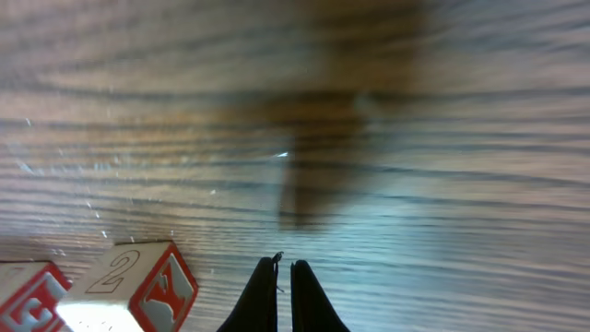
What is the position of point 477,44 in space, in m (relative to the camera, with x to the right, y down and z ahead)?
(0.043, -0.028, 0.068)

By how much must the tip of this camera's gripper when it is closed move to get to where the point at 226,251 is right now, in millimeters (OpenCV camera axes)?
(-25, -1, 21)

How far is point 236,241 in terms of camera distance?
0.113 meters

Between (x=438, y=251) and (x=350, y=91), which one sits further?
(x=438, y=251)

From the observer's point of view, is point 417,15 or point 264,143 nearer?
point 417,15

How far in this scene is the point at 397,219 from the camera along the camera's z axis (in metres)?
0.096

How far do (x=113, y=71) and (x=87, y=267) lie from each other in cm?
10.1

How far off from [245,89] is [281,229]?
0.164 feet

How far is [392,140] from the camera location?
0.083m

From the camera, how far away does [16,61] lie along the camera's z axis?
0.298 feet

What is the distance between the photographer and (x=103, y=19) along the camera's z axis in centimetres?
8.0

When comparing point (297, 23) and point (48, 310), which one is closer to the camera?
point (297, 23)

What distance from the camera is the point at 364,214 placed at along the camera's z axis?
97mm

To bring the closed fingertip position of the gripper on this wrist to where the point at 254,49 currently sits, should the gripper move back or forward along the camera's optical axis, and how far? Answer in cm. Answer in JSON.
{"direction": "back", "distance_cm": 1.8}

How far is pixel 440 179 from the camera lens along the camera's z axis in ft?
0.283

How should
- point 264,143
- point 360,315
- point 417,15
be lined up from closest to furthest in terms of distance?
point 417,15 → point 264,143 → point 360,315

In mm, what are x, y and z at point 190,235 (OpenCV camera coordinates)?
(-39, 27, 116)

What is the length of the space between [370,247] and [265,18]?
79 mm

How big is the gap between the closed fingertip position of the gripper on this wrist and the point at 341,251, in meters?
0.022

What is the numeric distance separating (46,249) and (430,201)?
0.537 feet

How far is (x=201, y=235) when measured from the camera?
0.115 meters

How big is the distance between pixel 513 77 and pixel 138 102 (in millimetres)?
101

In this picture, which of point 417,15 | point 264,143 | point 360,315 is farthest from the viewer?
point 360,315

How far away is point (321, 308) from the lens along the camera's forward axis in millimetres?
65

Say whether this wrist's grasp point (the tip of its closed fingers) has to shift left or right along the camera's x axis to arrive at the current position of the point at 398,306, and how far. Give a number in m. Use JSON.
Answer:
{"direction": "right", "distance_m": 0.042}

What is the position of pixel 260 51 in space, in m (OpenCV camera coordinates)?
(-0.008, -0.029, 0.077)
